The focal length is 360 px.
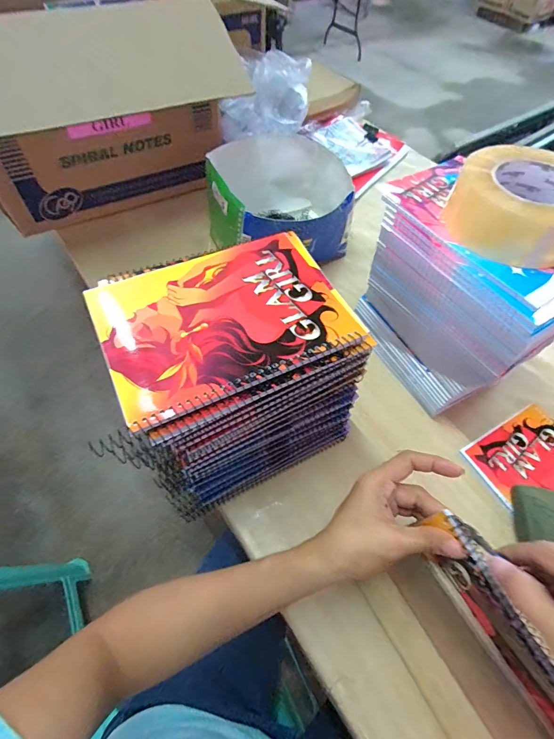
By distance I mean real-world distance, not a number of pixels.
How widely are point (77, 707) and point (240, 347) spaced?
0.934 ft

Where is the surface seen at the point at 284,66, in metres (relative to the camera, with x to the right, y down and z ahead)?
(0.015, -0.611, 0.730)

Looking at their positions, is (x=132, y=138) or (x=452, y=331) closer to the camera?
(x=452, y=331)

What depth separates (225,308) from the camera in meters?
0.307

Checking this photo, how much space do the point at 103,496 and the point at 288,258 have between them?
1.401m

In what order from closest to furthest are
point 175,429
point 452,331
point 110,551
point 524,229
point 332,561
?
point 175,429, point 332,561, point 524,229, point 452,331, point 110,551

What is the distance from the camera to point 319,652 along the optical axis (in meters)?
0.353

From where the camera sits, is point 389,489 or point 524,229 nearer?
point 389,489

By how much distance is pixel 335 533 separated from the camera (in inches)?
11.60

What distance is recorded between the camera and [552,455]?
483 mm

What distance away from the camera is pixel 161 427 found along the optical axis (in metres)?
0.251

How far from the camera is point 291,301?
316 millimetres

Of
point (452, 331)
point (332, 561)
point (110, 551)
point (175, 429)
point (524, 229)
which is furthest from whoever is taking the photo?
point (110, 551)

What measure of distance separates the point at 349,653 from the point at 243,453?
21.9 centimetres

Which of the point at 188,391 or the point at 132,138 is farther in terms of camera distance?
the point at 132,138

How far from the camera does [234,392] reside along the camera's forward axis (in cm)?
26.3

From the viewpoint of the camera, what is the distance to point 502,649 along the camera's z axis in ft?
0.900

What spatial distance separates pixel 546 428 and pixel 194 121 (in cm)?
78.5

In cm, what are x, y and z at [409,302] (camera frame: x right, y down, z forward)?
(16.4, -8.3, 44.7)

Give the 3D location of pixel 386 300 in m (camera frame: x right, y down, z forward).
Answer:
(0.151, -0.095, 0.500)

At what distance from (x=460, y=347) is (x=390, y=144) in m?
0.730

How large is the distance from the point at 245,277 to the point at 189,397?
5.20 inches

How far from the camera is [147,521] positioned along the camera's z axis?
4.497ft
